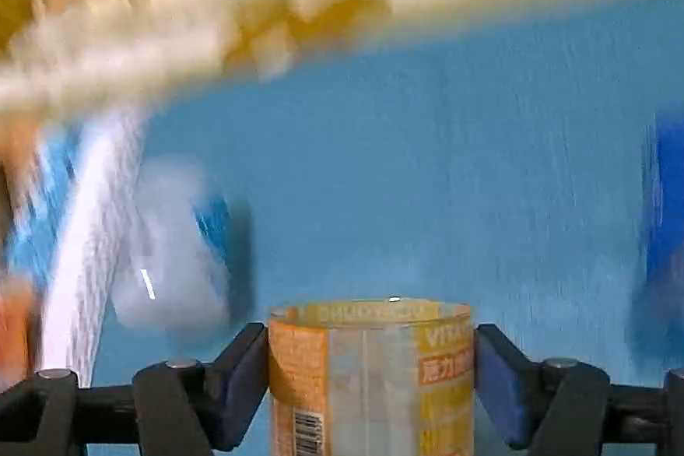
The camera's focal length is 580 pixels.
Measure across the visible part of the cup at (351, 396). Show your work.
Physical span ≈ 4.4 cm
Endpoints: (273, 398), (473, 394)
Span in the image = √((473 - 273)² + (398 - 394)²) = 200 px
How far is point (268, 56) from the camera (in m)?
0.703
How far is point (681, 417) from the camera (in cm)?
7.2
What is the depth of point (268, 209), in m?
0.336
